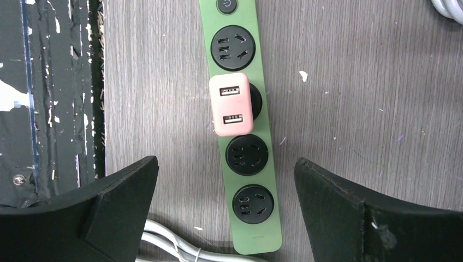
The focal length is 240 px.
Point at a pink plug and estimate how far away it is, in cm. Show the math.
Location: (229, 85)
Edge pixels: (228, 74), (234, 135)
Size in the image = √((234 - 228)² + (135 - 74)²) = 61 px
True size ≈ 3.9 cm
Distance = focal length · true size / size in the image = 240 · 3.9 / 61 = 15.3 cm
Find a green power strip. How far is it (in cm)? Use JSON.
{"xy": [257, 238], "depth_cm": 21.2}
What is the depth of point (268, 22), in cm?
21.7
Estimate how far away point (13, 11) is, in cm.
21.6
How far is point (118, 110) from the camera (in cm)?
22.9
